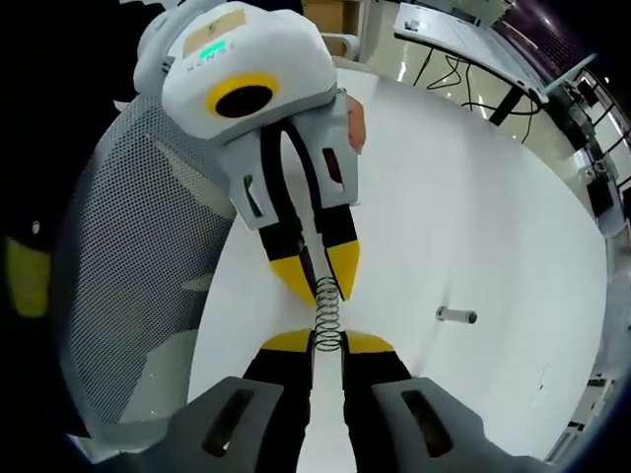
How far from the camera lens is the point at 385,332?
0.193 meters

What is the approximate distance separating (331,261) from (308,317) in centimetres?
9.7

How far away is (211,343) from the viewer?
19.3 centimetres

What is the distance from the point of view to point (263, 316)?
0.201m

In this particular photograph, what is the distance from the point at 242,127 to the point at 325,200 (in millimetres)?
63

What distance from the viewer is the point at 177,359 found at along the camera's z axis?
0.646ft

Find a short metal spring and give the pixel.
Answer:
[327,310]

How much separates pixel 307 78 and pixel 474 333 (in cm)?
28.7

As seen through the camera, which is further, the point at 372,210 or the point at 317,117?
the point at 372,210

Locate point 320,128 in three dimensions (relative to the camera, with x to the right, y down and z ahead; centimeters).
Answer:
(-0.1, -6.2, 10.4)

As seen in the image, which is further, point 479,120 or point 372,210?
point 479,120

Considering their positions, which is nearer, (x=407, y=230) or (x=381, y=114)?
(x=407, y=230)

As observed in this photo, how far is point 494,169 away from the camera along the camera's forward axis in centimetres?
24.0

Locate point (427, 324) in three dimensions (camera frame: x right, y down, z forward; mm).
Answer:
(113, 92, 193)

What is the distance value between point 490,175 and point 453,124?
4.20 inches

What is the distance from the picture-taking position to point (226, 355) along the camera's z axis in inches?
7.48

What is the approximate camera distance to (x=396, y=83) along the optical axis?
0.948 feet

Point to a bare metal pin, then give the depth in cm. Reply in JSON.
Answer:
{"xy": [455, 315], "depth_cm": 16.0}

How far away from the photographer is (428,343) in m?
0.187
